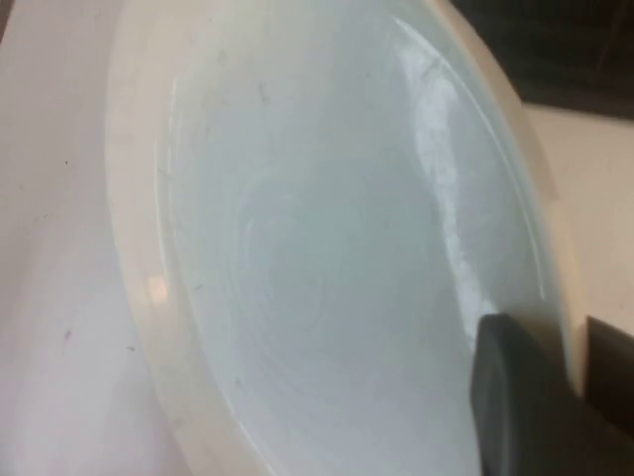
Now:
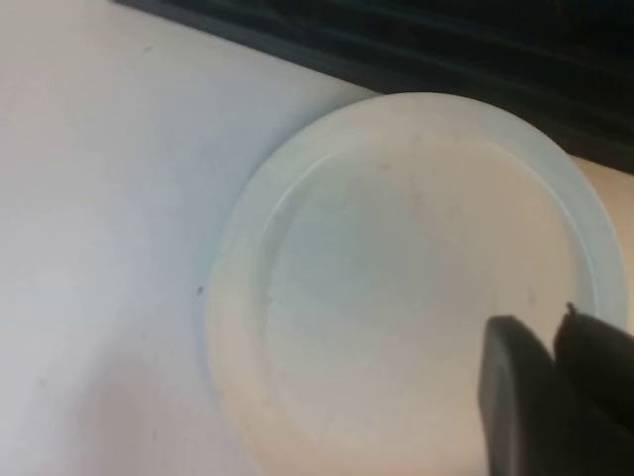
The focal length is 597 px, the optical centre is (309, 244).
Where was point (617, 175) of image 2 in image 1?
[590, 118]
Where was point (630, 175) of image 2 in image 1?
[599, 116]
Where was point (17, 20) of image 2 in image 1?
[90, 58]
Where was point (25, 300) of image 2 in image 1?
[112, 283]
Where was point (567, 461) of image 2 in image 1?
on the gripper
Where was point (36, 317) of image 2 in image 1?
[122, 295]
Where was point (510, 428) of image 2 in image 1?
on the gripper
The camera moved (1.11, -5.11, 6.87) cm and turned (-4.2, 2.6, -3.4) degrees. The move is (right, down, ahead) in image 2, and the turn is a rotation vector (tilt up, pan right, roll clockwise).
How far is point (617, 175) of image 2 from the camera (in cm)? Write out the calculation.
Same point in image 1: (590, 118)
Lens distortion: small
With the camera's turn undone = (590, 118) rotated by (4.2, -2.6, 3.4) degrees = (570, 91)
Parallax in y = 91 - 175 = -84 px
Pixels from centre = 91 - 244 = -153 px
Depth = (focal length × move down - pixels from centre × move ahead) / parallax = (597 × (-5.11) - (-153) × 6.87) / (-84) = (-3050.67 - (-1051.11)) / (-84) = -1999.56 / (-84) = 23.8 cm
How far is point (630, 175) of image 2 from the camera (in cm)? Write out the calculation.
Same point in image 1: (599, 116)
Lens distortion: small
With the camera's turn undone = (599, 116) rotated by (4.2, -2.6, 3.4) degrees = (579, 89)
Parallax in y = 89 - 175 = -86 px
Pixels from centre = 89 - 244 = -155 px
Depth = (focal length × move down - pixels from centre × move ahead) / parallax = (597 × (-5.11) - (-155) × 6.87) / (-86) = (-3050.67 - (-1064.85)) / (-86) = -1985.82 / (-86) = 23.1 cm
